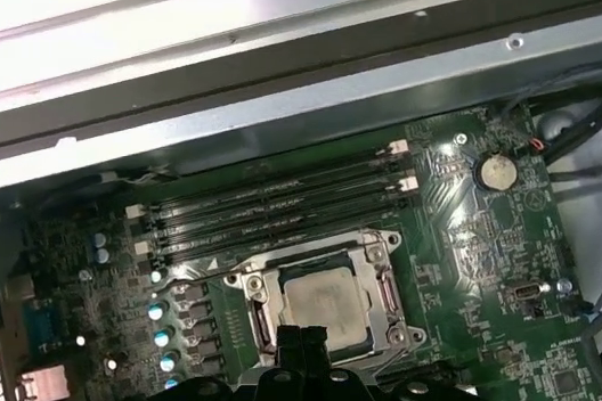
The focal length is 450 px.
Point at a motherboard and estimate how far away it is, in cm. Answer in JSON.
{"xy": [409, 238], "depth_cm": 25.7}
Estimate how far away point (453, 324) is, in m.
0.253
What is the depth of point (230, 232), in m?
0.258
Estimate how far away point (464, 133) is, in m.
0.260
